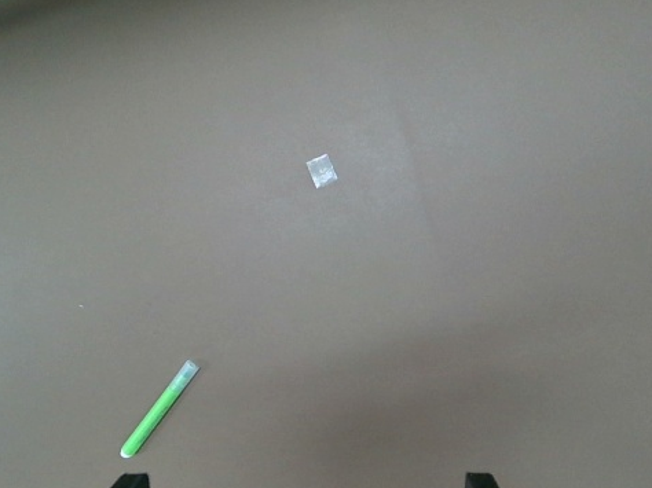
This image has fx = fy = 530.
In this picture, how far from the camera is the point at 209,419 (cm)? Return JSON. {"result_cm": 57.8}
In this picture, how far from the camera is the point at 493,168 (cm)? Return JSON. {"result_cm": 54.4}
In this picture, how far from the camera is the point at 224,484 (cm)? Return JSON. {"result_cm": 57.7}
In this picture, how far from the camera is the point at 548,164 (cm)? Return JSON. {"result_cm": 53.8}
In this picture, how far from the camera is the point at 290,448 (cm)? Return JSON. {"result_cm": 56.9}
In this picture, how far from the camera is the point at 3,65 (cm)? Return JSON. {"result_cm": 59.7}
